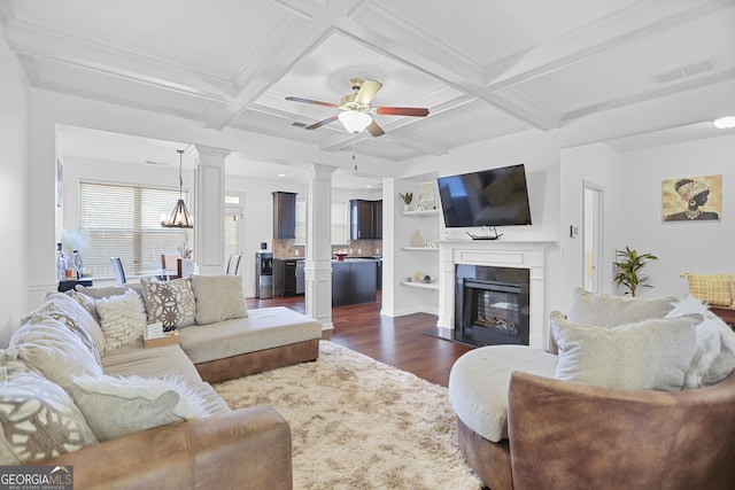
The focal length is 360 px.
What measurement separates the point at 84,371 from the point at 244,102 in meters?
2.46

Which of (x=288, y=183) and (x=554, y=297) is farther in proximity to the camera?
(x=288, y=183)

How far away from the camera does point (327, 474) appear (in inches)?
72.6

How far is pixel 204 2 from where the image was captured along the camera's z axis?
204cm

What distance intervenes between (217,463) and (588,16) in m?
2.87

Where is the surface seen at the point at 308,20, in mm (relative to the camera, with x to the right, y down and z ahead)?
(-332, -1264, 2008)

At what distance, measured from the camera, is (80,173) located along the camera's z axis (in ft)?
19.6

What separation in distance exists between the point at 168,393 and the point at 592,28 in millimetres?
2912

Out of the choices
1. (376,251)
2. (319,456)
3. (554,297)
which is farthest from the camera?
(376,251)

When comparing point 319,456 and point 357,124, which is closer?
point 319,456

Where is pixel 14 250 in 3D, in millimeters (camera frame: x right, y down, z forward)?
(-2455, 40, 2486)

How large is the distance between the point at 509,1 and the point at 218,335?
123 inches

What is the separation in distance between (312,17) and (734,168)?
17.5ft

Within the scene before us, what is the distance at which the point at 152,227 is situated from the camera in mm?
6730

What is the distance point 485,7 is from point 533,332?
3425 mm

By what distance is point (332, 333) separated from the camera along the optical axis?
15.7 feet

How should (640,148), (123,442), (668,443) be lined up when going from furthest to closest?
(640,148) > (668,443) > (123,442)

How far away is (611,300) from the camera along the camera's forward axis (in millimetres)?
2254

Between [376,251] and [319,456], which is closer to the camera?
[319,456]

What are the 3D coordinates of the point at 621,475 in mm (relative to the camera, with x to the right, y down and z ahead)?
(962, 873, 1353)

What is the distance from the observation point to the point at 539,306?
412 cm

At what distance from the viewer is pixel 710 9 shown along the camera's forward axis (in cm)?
190

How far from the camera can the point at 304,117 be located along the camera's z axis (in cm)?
368
